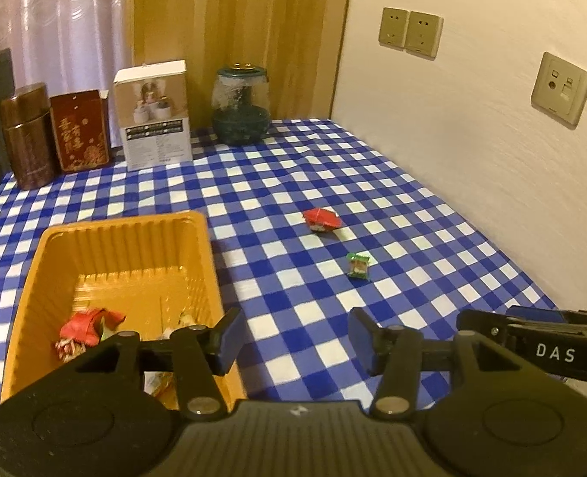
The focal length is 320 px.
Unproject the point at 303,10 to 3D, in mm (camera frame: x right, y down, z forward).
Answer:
(21, -536, 621)

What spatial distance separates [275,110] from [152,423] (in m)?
0.806

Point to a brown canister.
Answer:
[26,134]

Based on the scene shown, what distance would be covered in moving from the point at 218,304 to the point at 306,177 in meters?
0.361

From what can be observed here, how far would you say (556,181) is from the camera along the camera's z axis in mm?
350

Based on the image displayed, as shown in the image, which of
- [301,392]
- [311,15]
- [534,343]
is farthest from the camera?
[311,15]

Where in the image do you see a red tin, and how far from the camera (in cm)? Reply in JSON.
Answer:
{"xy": [80, 130], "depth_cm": 48.9}

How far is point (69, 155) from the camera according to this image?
0.505m

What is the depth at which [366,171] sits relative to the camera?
2.066 feet

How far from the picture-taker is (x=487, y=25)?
36.7 cm

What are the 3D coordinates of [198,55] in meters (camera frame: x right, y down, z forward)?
(-0.207, -0.397, 0.596)

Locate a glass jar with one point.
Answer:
[241, 106]

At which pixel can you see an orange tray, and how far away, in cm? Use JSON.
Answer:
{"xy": [126, 238], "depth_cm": 35.5}

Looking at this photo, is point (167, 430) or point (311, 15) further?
point (311, 15)

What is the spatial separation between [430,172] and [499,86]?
0.230 metres

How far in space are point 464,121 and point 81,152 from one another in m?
0.717

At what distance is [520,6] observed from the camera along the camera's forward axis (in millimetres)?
298

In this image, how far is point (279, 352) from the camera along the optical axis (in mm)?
311

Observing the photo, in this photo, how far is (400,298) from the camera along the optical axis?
38.0cm

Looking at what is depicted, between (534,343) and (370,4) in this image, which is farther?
(370,4)

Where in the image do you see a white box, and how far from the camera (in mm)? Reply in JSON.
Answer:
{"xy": [154, 115], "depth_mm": 511}

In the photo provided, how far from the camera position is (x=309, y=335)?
1.083ft
